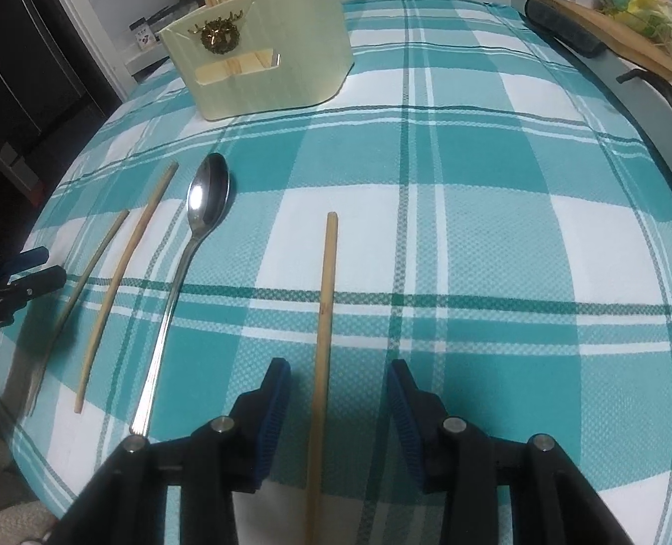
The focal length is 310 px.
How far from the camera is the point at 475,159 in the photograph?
18.1cm

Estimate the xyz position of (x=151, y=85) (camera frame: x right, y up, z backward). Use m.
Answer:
(-0.390, 0.402, -0.474)

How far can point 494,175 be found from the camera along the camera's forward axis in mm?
171

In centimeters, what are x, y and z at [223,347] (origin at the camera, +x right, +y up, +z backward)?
(-6.0, -4.0, -15.2)

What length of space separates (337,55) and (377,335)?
261 millimetres

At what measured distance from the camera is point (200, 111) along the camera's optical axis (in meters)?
0.278

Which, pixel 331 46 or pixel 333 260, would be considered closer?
pixel 333 260

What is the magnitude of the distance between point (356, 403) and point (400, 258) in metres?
0.076

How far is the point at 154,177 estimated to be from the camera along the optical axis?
258 mm

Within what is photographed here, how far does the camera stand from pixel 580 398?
0.100m

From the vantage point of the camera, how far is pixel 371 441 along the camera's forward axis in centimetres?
11.6

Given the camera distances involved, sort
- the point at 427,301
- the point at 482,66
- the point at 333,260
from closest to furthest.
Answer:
the point at 427,301 → the point at 333,260 → the point at 482,66

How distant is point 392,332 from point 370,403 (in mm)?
34

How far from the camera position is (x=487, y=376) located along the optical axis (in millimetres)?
119

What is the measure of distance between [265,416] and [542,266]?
149 millimetres

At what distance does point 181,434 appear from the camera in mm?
131

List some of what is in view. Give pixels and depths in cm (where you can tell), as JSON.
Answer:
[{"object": "cutting board", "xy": [632, 35]}, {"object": "cream utensil holder", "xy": [263, 55], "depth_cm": 20.7}, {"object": "spoon", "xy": [203, 204], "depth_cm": 19.2}]
